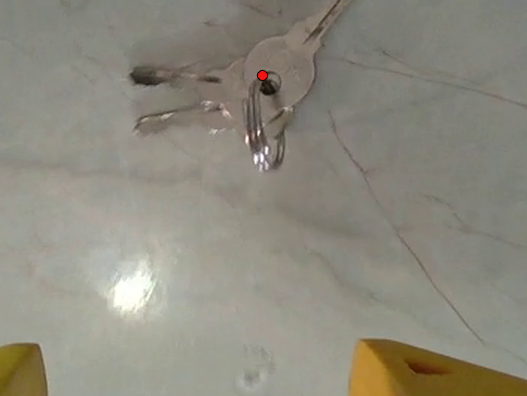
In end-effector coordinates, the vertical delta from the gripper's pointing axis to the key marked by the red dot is 1 inch up.
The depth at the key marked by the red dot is 5 inches.
